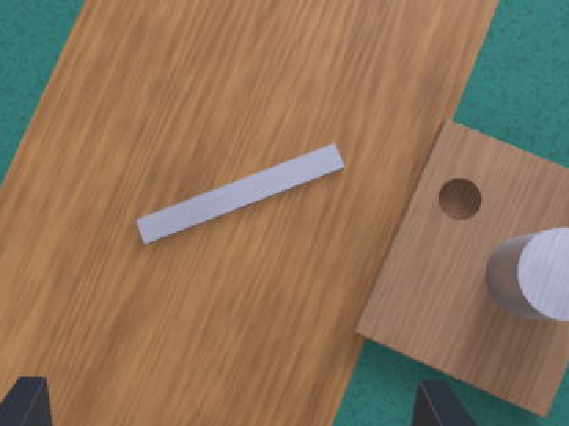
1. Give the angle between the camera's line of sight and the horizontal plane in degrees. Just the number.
81
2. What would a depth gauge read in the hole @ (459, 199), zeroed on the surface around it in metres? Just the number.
0.01
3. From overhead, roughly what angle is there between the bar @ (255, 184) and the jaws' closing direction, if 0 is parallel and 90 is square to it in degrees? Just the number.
21
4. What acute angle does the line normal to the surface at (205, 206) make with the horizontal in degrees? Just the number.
90
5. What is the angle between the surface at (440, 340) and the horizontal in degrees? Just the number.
0
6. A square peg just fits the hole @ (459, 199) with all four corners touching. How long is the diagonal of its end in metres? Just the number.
0.02
